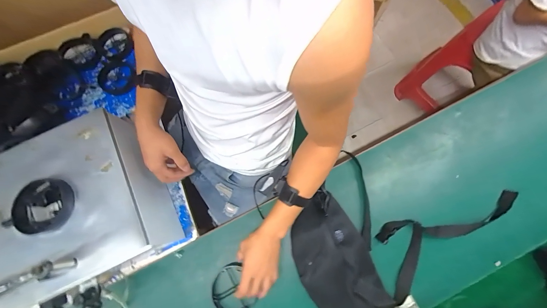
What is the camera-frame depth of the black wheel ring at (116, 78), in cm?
69.3
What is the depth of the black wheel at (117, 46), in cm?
70.4
